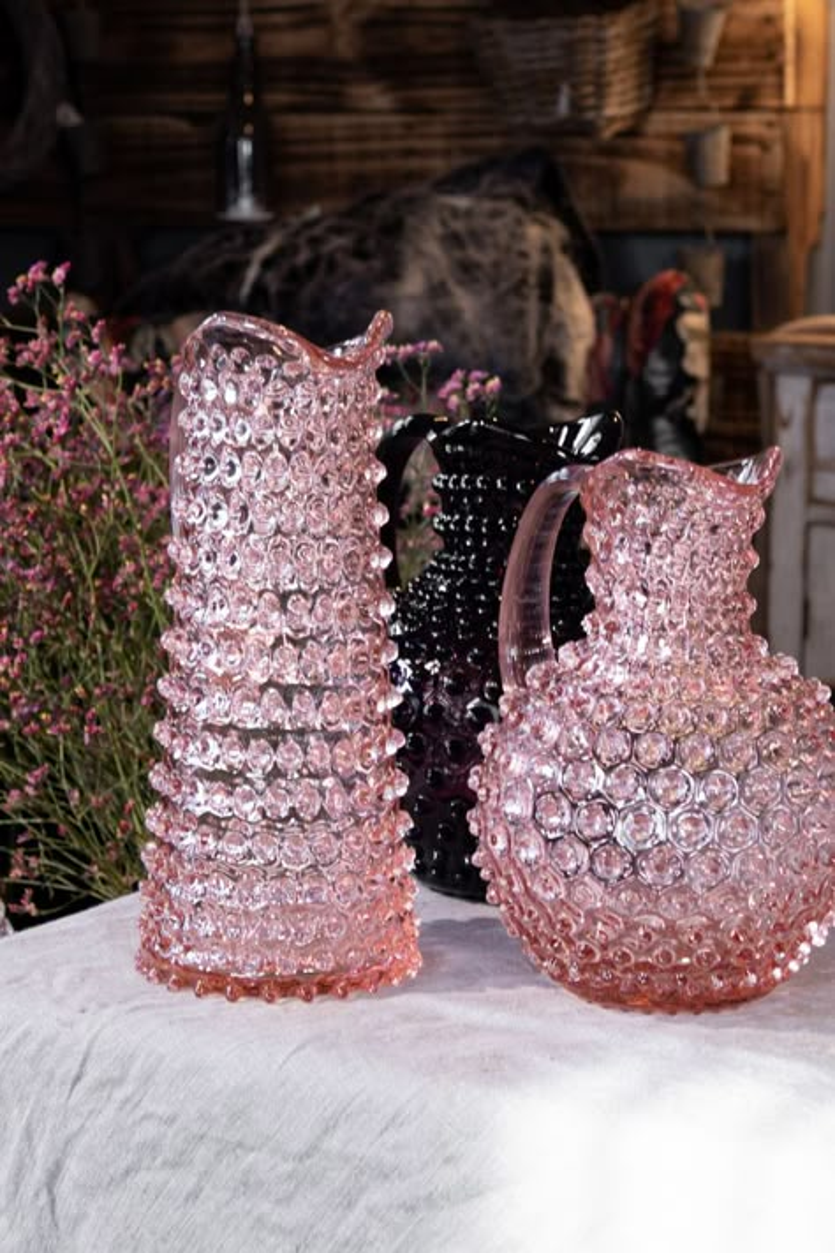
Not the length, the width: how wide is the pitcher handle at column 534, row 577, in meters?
About 0.020 meters.
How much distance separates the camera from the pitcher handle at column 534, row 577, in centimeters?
About 133.3 centimeters.
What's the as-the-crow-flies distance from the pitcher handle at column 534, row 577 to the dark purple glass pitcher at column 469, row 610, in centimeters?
About 12.5 centimeters.
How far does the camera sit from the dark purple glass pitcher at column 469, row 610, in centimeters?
About 145.4 centimeters.
